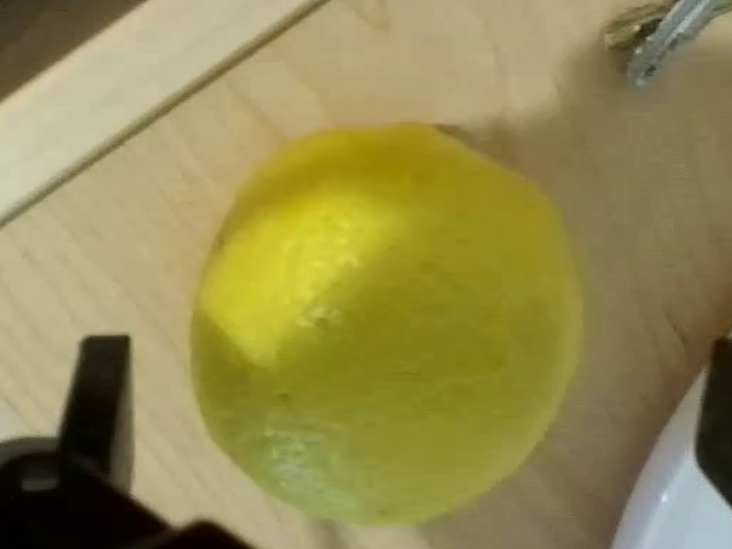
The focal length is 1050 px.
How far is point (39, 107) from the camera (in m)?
0.198
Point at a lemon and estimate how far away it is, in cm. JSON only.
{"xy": [389, 299], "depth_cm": 16.5}
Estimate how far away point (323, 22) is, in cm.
20.2
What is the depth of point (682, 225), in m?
0.231
